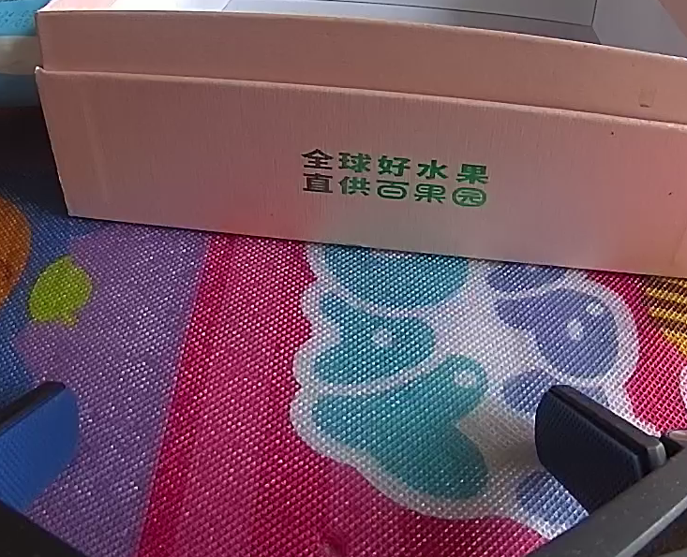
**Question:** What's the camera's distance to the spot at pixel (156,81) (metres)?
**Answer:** Roughly 0.174 m.

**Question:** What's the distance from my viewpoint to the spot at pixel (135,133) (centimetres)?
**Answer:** 18.5 cm, roughly.

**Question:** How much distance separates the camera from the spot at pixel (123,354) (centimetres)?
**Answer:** The spot at pixel (123,354) sits about 16.9 cm away.

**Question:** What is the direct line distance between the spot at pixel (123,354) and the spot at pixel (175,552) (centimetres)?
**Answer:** roughly 5.7 cm

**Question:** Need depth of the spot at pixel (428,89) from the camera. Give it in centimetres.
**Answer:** Roughly 16.4 cm.

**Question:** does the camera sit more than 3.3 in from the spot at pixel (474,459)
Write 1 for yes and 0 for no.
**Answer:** 1

